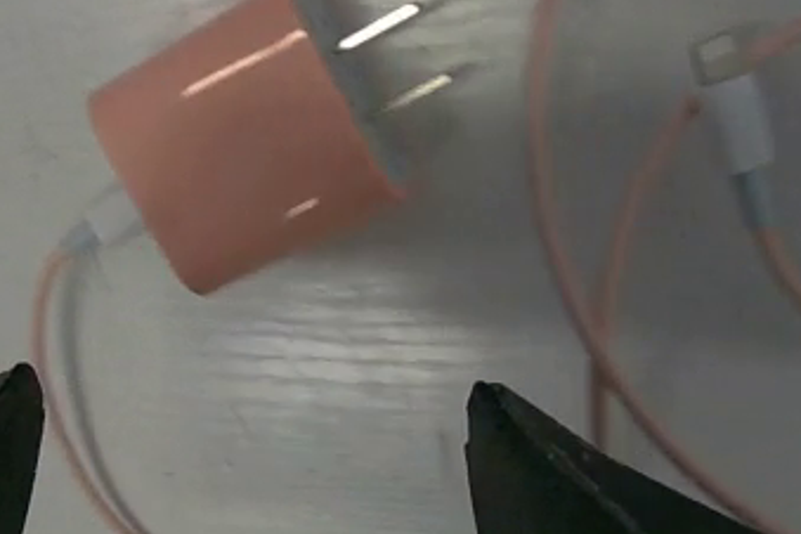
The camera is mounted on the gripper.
Along the tool's pointing axis, how far past the tip is the pink plug at (239, 164)? (Unit: centimeters) Round it.
3 cm

Is the closest approach of the TCP's axis to the pink plug at (239, 164) within 5 cm?
yep

